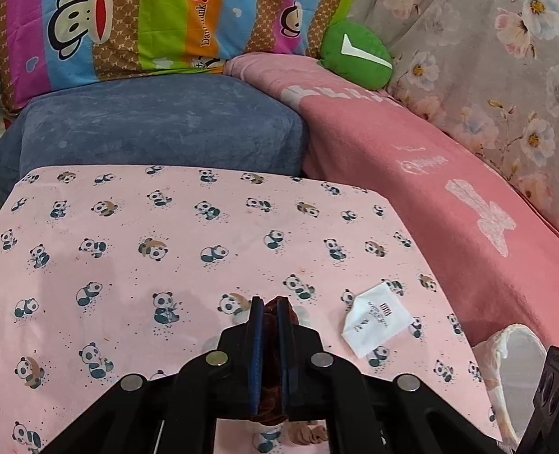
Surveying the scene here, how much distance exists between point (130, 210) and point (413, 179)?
52.2cm

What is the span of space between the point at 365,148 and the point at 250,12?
609 millimetres

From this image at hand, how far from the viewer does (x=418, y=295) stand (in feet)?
1.136

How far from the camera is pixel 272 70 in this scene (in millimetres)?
807

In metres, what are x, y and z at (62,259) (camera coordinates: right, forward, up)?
(-0.243, 0.239, -0.035)

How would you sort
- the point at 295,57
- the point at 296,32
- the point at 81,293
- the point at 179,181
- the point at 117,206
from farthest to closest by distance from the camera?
the point at 295,57 > the point at 296,32 > the point at 179,181 > the point at 117,206 > the point at 81,293

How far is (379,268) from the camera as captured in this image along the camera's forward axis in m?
0.365

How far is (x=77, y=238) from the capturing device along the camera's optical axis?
266 mm

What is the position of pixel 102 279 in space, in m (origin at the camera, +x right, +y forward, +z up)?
(-0.183, 0.242, -0.053)

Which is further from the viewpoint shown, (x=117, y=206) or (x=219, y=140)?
(x=219, y=140)

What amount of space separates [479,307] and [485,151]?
764 millimetres

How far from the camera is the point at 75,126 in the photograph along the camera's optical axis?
0.408 m

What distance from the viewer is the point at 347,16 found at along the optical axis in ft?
3.195

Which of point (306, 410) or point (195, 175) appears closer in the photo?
point (306, 410)

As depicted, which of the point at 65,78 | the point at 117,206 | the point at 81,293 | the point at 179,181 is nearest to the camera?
the point at 81,293

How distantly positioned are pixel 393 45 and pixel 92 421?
143.5cm

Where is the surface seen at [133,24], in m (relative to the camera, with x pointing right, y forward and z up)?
(-0.388, 0.523, 0.553)

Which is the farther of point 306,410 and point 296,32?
point 296,32

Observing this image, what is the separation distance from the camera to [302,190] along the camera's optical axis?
1.461 ft

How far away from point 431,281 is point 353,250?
13.9 centimetres

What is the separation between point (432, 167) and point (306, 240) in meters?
0.448

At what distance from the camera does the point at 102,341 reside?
0.199m

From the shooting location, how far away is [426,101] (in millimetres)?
1003
